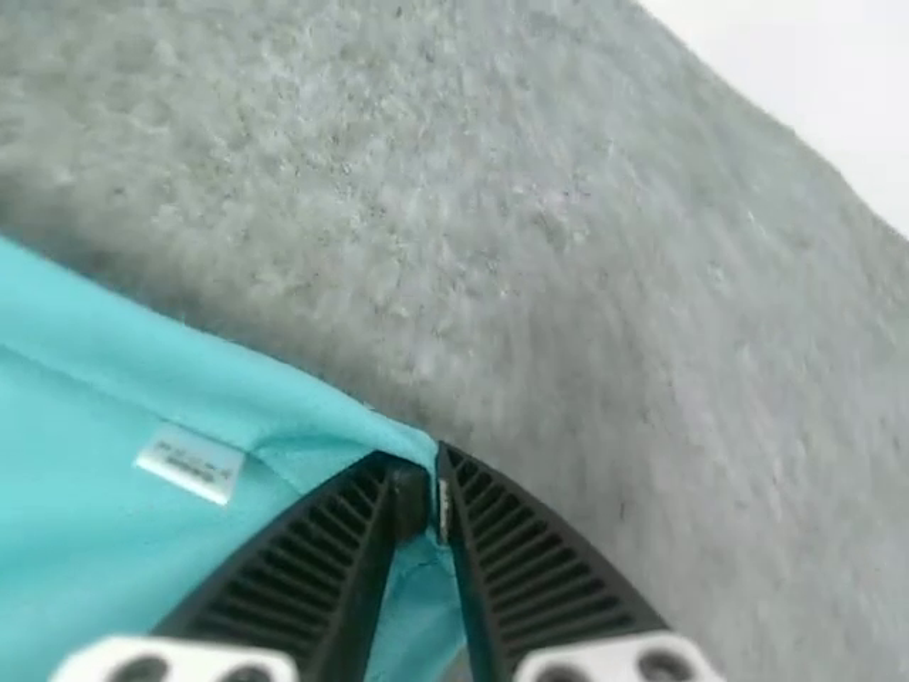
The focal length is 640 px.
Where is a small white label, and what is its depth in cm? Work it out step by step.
Location: (186, 465)
Edge pixels: (151, 441), (234, 482)
Size in pixels = sqrt((234 - 151)^2 + (482 - 441)^2) = 93 px
True size: about 1.7 cm
Depth = focal length * true size / size in pixels = 640 * 1.7 / 93 = 11.7 cm
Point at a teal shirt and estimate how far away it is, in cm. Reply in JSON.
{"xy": [128, 425], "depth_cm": 11.8}
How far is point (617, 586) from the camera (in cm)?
8.8
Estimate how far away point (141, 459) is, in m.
0.117
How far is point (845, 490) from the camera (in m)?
0.204
